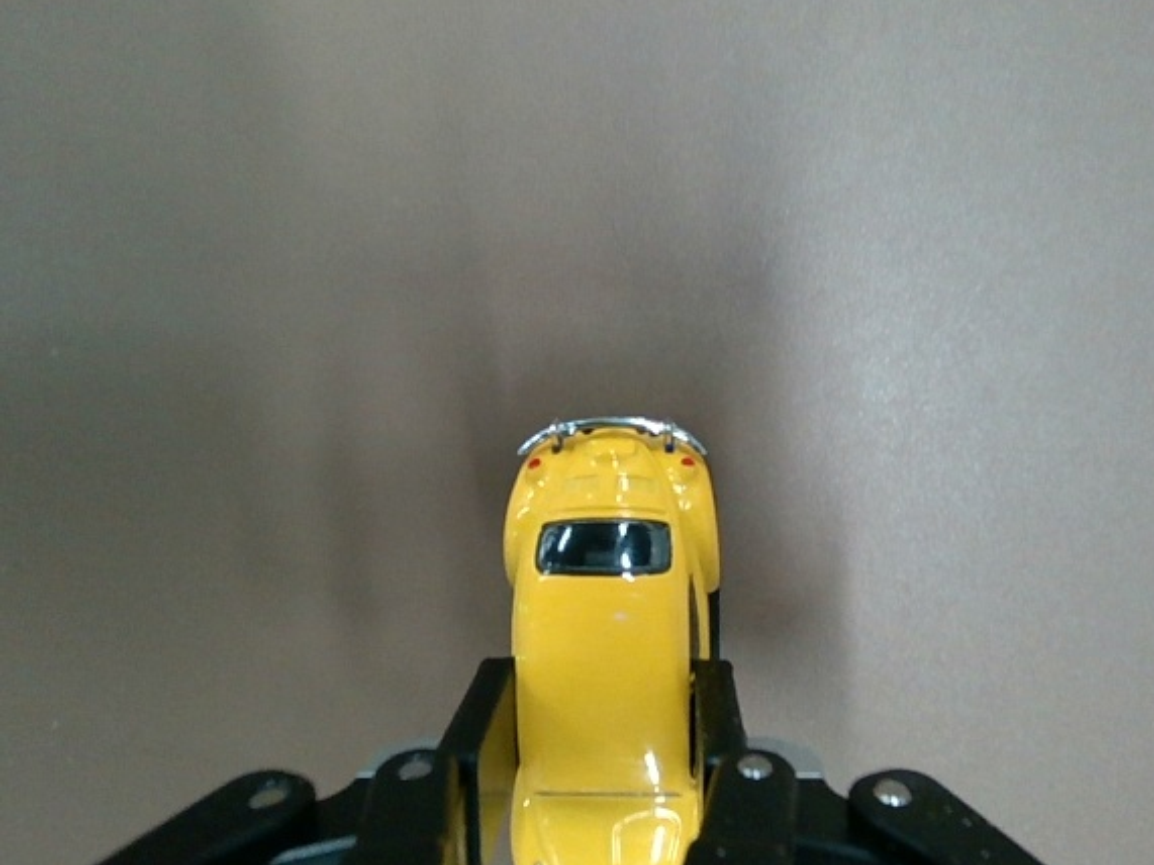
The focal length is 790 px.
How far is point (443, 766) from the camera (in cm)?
11.7
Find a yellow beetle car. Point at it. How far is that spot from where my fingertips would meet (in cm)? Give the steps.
Where the fingertips would meet: pixel (603, 703), depth ~ 16.4 cm
Yellow beetle car: pixel (613, 528), depth ~ 14.7 cm
Forward = object depth - fingertip depth = 14.7 - 16.4 = -1.7 cm
Right of the fingertips ~ 0.3 cm
Down from the fingertips ~ -3.9 cm
Distance = sqrt(forward**2 + right**2 + down**2) = sqrt((-1.7)**2 + 0.3**2 + (-3.9)**2) = 4.3 cm
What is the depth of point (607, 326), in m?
0.176
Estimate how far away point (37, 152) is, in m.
0.184
